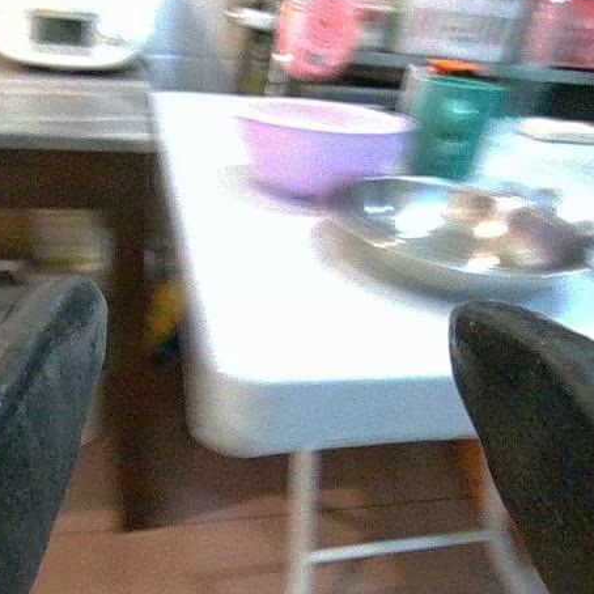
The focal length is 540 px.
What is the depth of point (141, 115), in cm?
67.4
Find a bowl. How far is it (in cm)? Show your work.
Location: (309, 145)
Endpoints: (243, 140), (398, 158)
Size in pixels = √((398 - 243)² + (158 - 140)²) = 156 px
Real size ≈ 12.3 cm
Depth = focal length × real size / size in pixels = 540 × 12.3 / 156 = 42.6 cm
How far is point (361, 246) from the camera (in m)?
0.340
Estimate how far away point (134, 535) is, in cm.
93.1
